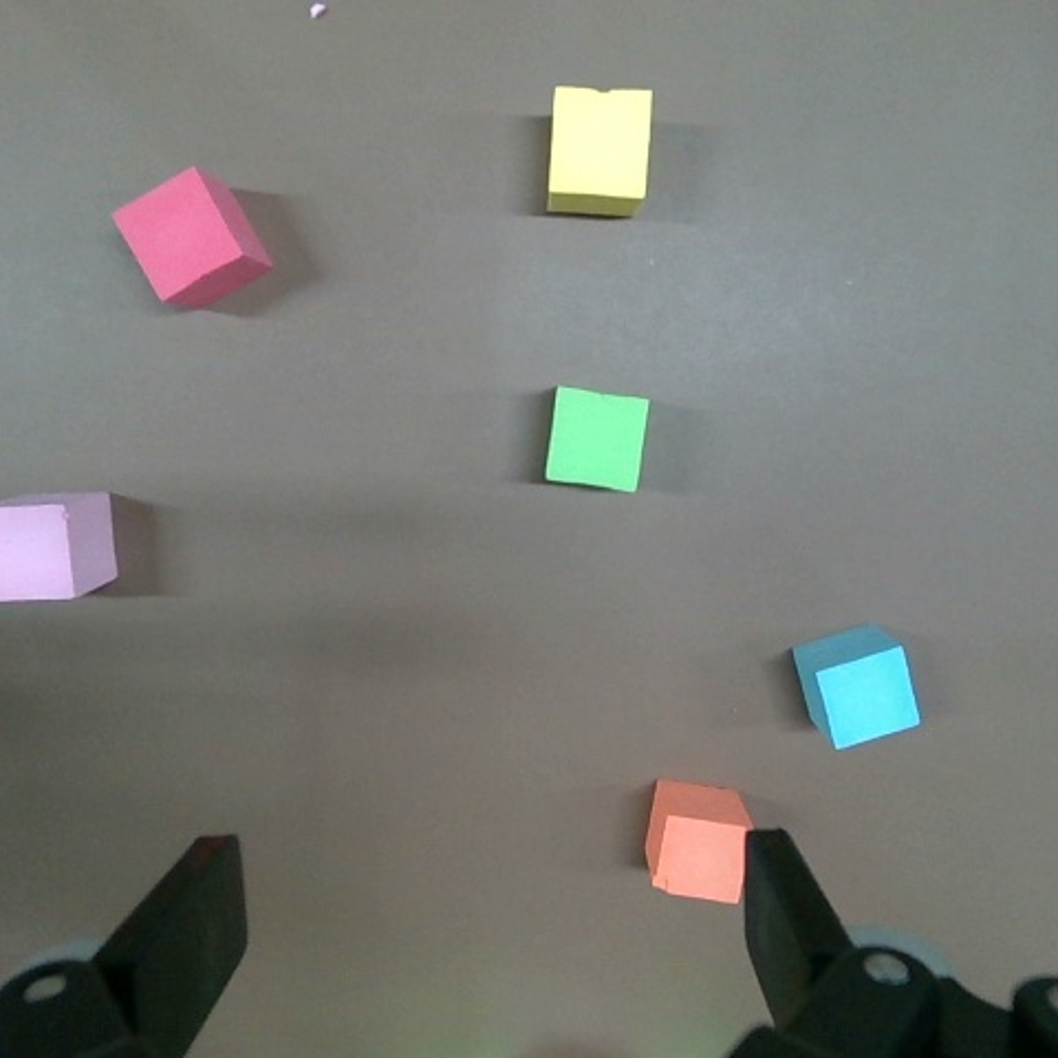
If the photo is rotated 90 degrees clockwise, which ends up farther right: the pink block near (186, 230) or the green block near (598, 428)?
The pink block
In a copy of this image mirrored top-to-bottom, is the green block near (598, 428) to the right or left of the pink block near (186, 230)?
Right
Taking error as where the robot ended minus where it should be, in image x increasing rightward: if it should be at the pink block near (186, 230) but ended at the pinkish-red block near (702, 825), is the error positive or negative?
Positive
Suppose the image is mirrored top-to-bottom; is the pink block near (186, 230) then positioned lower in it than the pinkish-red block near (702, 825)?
Yes
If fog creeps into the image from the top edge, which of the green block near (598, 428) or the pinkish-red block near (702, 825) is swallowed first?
The green block
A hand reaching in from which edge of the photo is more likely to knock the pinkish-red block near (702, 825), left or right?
Right
